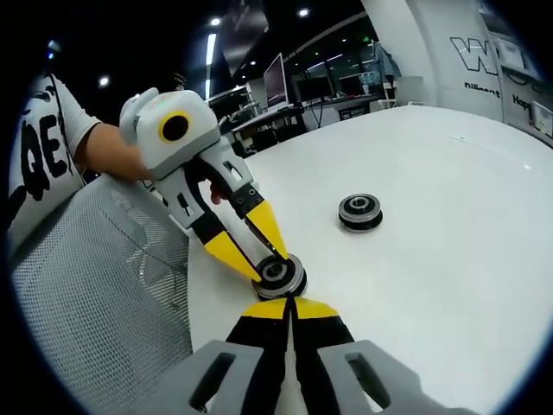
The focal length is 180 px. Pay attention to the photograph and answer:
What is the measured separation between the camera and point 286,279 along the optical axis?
4.94 inches

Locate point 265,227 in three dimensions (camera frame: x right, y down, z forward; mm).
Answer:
(-15, 12, 139)

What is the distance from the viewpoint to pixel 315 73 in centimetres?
329.9

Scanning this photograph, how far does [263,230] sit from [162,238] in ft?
0.58

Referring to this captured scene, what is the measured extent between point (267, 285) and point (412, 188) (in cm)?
19.9

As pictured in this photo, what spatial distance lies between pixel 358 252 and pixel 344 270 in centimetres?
2.2

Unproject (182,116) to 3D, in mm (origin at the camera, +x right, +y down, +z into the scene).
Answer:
(-71, -67, 100)

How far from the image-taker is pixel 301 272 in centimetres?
13.0

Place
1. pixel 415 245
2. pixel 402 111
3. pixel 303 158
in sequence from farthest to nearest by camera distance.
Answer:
pixel 402 111, pixel 303 158, pixel 415 245

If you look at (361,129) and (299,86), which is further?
(299,86)

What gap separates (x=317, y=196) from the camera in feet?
0.79

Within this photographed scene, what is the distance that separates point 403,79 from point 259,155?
2.22 meters

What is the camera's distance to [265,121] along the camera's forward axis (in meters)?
0.70

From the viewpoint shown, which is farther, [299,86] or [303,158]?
[299,86]

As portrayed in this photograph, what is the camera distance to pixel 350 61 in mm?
2579

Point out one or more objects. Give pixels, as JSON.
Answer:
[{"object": "still-seated rubber ring", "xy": [278, 293]}]

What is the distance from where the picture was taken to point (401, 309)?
3.57 inches

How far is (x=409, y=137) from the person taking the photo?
0.33 m
